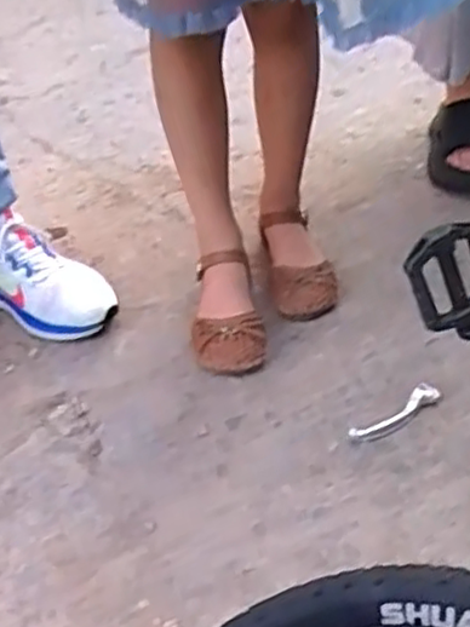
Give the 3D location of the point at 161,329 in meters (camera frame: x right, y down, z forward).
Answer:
(-0.090, 0.020, 0.993)

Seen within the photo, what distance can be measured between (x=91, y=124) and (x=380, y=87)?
0.533 m

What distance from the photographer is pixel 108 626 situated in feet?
2.294

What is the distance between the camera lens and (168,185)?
1.235m

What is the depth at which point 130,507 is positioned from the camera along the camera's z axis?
2.592ft

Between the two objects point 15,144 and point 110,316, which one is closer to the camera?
point 110,316

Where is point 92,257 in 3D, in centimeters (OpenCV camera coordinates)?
(-19.7, -7.9, 112.6)

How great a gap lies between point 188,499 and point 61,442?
0.164 metres

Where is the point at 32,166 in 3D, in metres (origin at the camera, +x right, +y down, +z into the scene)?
(-0.333, -0.242, 1.333)

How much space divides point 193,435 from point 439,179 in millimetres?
574

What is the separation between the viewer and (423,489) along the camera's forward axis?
77.5 cm

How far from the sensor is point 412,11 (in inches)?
27.85

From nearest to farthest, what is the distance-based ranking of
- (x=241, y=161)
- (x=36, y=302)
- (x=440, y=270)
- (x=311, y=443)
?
(x=440, y=270) < (x=311, y=443) < (x=36, y=302) < (x=241, y=161)

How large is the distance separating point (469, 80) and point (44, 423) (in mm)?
796

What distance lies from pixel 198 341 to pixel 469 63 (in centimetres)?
58.2

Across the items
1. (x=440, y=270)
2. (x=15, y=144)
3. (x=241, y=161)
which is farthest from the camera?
(x=15, y=144)

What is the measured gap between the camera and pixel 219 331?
3.011 ft

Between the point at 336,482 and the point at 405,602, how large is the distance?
0.804 feet

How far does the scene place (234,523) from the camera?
2.503 feet

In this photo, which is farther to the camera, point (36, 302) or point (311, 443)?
point (36, 302)

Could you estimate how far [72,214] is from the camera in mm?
1210

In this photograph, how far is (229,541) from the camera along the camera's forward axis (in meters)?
0.746

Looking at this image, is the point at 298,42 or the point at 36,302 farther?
the point at 36,302
